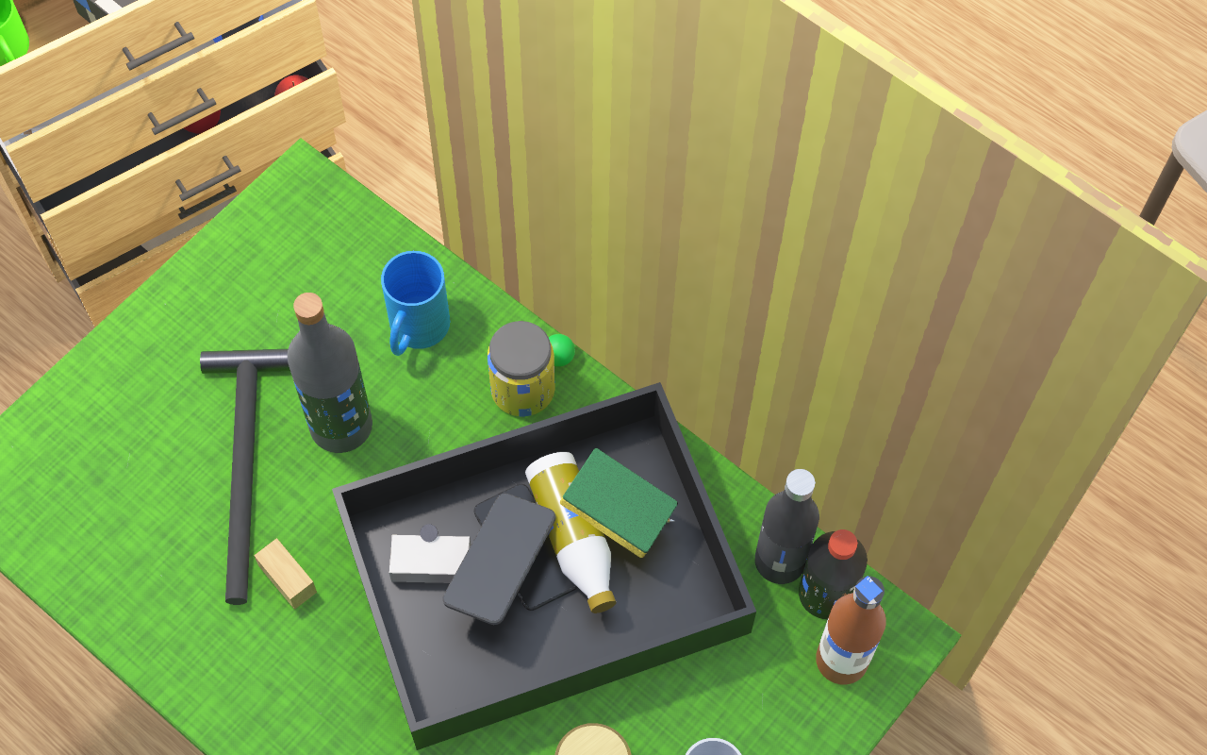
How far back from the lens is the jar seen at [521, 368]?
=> Roughly 2.18 meters
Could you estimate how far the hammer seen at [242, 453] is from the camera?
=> Roughly 2.22 meters
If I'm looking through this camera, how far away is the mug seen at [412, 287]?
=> Roughly 2.32 meters
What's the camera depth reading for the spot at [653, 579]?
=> Roughly 2.18 meters
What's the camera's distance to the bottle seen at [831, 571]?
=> Roughly 2.06 meters
